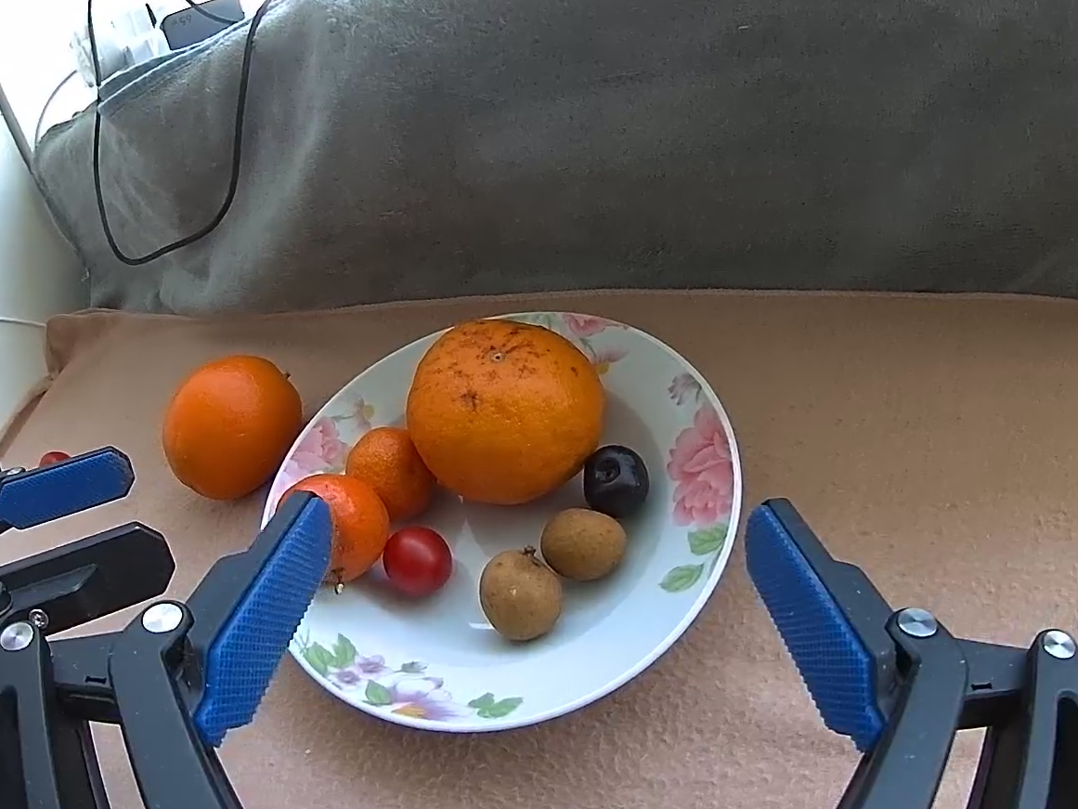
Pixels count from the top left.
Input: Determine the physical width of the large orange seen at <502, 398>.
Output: About 7cm, judging by the image.
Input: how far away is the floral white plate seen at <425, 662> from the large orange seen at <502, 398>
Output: 9cm
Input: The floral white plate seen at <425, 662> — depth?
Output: 16cm from the camera.
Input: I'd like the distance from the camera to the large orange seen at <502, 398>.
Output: The large orange seen at <502, 398> sits about 18cm away.
